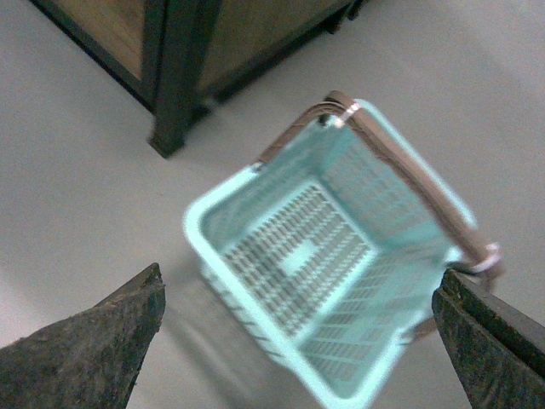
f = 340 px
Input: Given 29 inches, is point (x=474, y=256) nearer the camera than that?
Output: yes
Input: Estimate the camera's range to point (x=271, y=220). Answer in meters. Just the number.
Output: 0.630
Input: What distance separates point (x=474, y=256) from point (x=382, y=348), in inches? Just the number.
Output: 5.6
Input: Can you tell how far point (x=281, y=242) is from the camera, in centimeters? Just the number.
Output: 62.2
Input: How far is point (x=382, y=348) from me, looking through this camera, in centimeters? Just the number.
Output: 38.4
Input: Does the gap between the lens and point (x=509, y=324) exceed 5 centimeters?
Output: yes
